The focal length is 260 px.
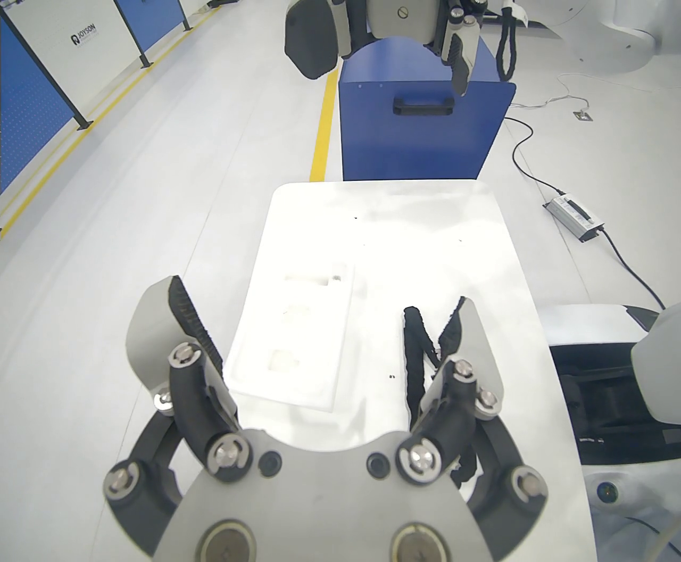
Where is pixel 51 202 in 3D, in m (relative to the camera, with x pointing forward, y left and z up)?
(1.872, 2.190, 0.669)

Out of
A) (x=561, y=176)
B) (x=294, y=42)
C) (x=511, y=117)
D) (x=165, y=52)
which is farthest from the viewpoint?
(x=165, y=52)

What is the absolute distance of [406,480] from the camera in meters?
0.054

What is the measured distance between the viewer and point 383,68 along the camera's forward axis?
0.618 m

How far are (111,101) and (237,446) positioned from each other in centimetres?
425.0

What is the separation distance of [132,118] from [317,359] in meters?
3.329

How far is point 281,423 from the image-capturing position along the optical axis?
43.2cm

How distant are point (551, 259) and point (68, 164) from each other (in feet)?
12.277

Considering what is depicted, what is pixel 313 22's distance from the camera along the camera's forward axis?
7.10 inches

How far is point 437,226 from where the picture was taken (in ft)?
2.027

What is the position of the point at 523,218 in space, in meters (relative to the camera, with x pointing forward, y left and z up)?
(1.389, -1.118, 0.381)

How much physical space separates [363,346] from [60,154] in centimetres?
350.2

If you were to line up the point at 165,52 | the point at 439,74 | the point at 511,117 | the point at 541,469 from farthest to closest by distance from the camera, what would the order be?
the point at 165,52
the point at 511,117
the point at 439,74
the point at 541,469

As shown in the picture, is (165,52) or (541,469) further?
(165,52)

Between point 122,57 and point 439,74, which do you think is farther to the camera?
point 122,57

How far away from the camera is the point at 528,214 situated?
1.400m

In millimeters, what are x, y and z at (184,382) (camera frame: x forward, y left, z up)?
(72, 41, -28)

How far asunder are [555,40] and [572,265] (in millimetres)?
3415

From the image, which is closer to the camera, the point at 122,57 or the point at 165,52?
the point at 122,57

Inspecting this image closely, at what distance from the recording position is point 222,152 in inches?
76.37

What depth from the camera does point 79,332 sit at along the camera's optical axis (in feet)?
4.123

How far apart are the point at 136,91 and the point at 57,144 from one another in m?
1.079

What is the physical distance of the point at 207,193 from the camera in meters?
1.710
